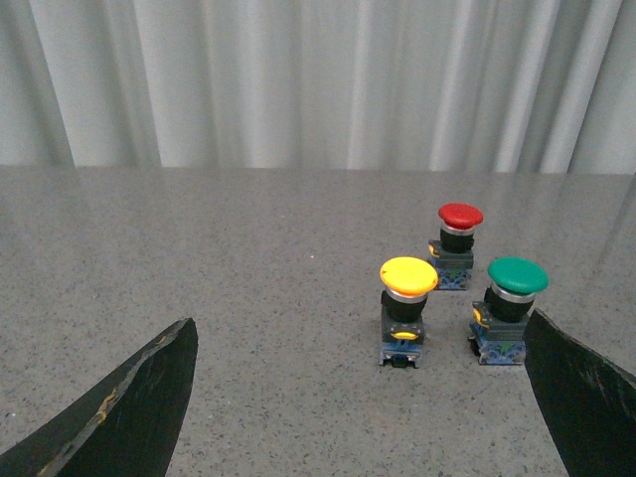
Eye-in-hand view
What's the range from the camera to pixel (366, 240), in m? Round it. about 0.46 metres
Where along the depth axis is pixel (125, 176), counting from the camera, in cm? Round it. about 64 centimetres
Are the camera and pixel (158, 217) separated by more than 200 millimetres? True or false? true
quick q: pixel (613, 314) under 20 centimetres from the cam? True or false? false
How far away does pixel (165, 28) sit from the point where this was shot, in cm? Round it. about 57 centimetres
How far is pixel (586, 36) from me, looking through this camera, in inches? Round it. about 23 inches
